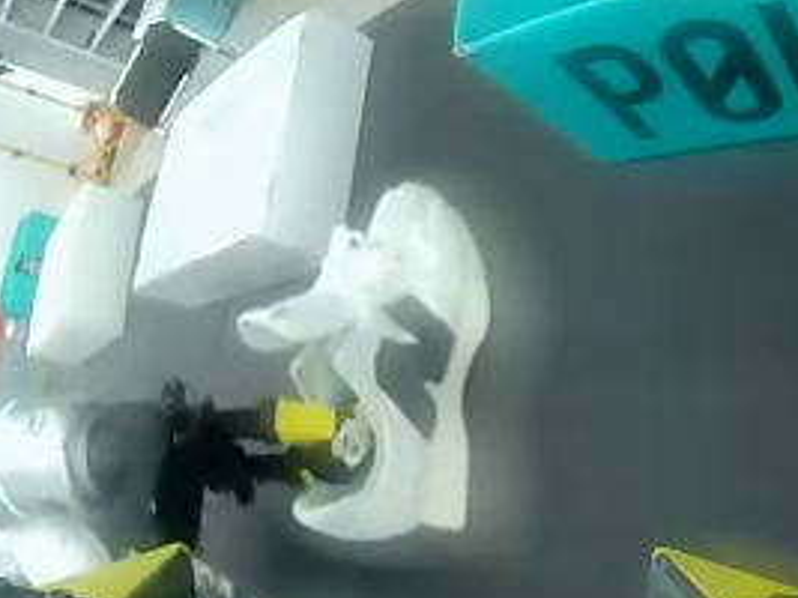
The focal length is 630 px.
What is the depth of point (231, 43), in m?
3.263
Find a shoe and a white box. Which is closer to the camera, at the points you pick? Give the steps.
Shoe: at (384, 336), depth ≈ 45.0 cm
White box: at (258, 159), depth ≈ 62.3 cm
Compare the depths: 45.0 < 62.3
Closer: shoe
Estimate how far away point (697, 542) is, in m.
0.335
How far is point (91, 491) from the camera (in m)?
0.408
